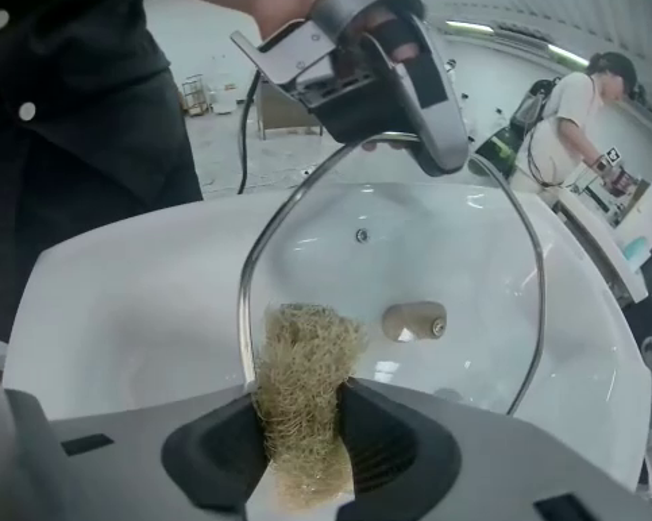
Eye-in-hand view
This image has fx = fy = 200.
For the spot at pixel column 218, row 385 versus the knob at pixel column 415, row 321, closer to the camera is the spot at pixel column 218, row 385.
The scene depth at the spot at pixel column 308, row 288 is 15.3 cm.
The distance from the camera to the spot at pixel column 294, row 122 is 236.8 cm.
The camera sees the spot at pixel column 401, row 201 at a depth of 17.8 cm.
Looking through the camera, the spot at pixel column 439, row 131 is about 11.6 cm away.
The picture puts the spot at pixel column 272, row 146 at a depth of 221.5 cm.
